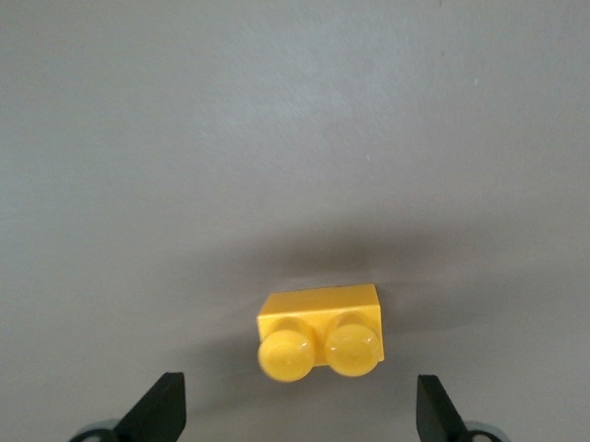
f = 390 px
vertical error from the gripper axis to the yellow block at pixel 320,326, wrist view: up 13 mm
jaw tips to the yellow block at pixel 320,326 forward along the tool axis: 33 mm
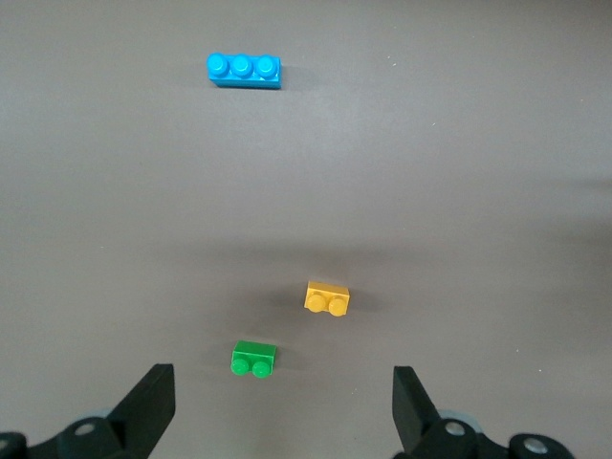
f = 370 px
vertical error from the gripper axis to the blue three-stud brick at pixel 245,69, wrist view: up 247 mm
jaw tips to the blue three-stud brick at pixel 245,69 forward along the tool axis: 336 mm
